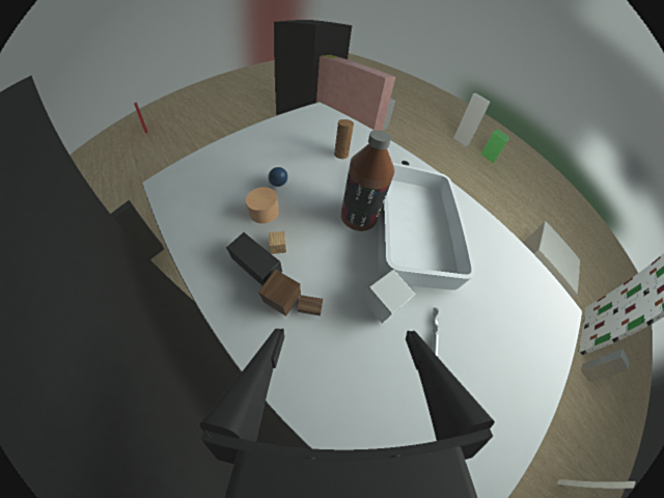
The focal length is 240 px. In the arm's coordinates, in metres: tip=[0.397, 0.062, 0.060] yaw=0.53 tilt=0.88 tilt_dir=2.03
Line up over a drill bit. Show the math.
Drill bit: at (435, 330)
Spot straight below the gripper: (329, 357)
Gap right in the image ≈ 0.159 m
Gap up in the image ≈ 0.038 m
Image right, in the arm's axes = (cos(yaw), sin(yaw)) = (cos(0.53), sin(0.53)) = (0.863, 0.506)
Image up, in the arm's axes = (-sin(yaw), cos(yaw)) = (-0.506, 0.863)
Move = gap right * image right + gap up * image up = 0.159 * (0.863, 0.506) + 0.038 * (-0.506, 0.863) = (0.118, 0.113) m
New position = tip + move = (0.397, 0.062) + (0.118, 0.113) = (0.515, 0.175) m
Distance to move = sqrt(0.118^2 + 0.113^2) = 0.163 m
Lined up before the move (within 0.02 m)? 0.163 >= 0.02, so no
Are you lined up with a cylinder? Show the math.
Cylinder: at (263, 204)
Spot straight below the gripper: (329, 357)
Gap right in the image ≈ -0.122 m
Gap up in the image ≈ 0.229 m
Image right, in the arm's axes = (cos(yaw), sin(yaw)) = (cos(0.53), sin(0.53)) = (0.863, 0.506)
Image up, in the arm's axes = (-sin(yaw), cos(yaw)) = (-0.506, 0.863)
Move = gap right * image right + gap up * image up = -0.122 * (0.863, 0.506) + 0.229 * (-0.506, 0.863) = (-0.221, 0.136) m
New position = tip + move = (0.397, 0.062) + (-0.221, 0.136) = (0.176, 0.198) m
Distance to move = sqrt((-0.221)^2 + 0.136^2) = 0.259 m
Lined up (within 0.02 m)? 0.259 >= 0.02, so no
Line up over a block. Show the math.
Block: at (309, 305)
Spot straight below the gripper: (329, 357)
Gap right in the image ≈ -0.031 m
Gap up in the image ≈ 0.070 m
Image right, in the arm's axes = (cos(yaw), sin(yaw)) = (cos(0.53), sin(0.53)) = (0.863, 0.506)
Image up, in the arm's axes = (-sin(yaw), cos(yaw)) = (-0.506, 0.863)
Move = gap right * image right + gap up * image up = -0.031 * (0.863, 0.506) + 0.070 * (-0.506, 0.863) = (-0.062, 0.045) m
New position = tip + move = (0.397, 0.062) + (-0.062, 0.045) = (0.335, 0.107) m
Distance to move = sqrt((-0.062)^2 + 0.045^2) = 0.077 m
Lined up before the move (within 0.02 m)? 0.077 >= 0.02, so no
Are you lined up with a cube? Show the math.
Cube: at (280, 292)
Spot straight below the gripper: (329, 357)
Gap right in the image ≈ -0.069 m
Gap up in the image ≈ 0.078 m
Image right, in the arm's axes = (cos(yaw), sin(yaw)) = (cos(0.53), sin(0.53)) = (0.863, 0.506)
Image up, in the arm's axes = (-sin(yaw), cos(yaw)) = (-0.506, 0.863)
Move = gap right * image right + gap up * image up = -0.069 * (0.863, 0.506) + 0.078 * (-0.506, 0.863) = (-0.099, 0.032) m
New position = tip + move = (0.397, 0.062) + (-0.099, 0.032) = (0.298, 0.094) m
Distance to move = sqrt((-0.099)^2 + 0.032^2) = 0.104 m
Lined up (within 0.02 m)? 0.104 >= 0.02, so no
